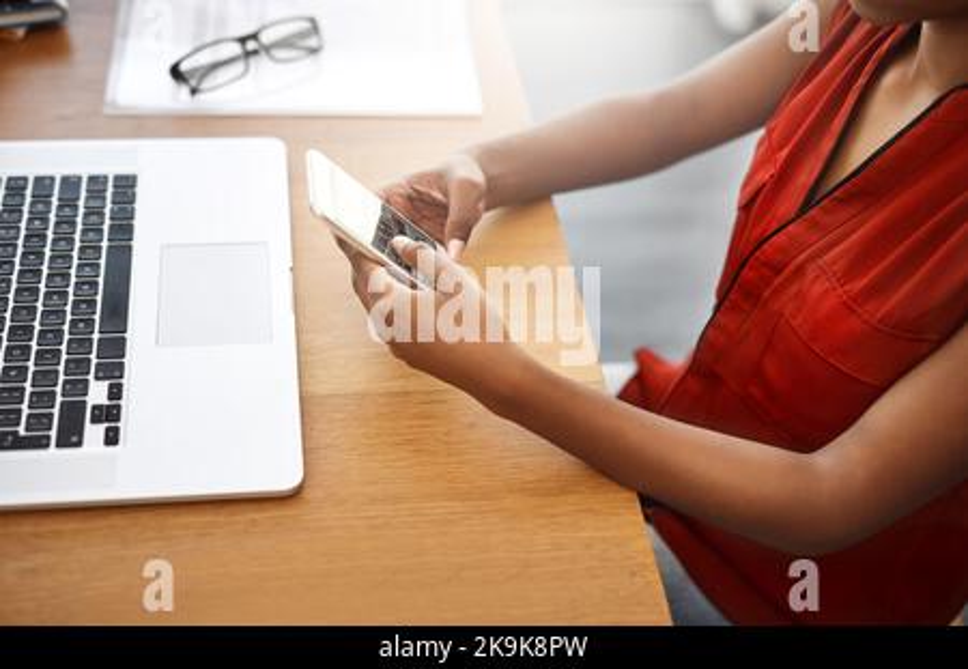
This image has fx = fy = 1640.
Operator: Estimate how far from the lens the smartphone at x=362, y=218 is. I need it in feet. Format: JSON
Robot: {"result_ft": 3.6}
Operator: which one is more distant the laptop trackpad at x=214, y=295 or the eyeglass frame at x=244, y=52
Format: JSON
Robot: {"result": "eyeglass frame"}
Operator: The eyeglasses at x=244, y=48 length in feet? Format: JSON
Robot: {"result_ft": 0.4}
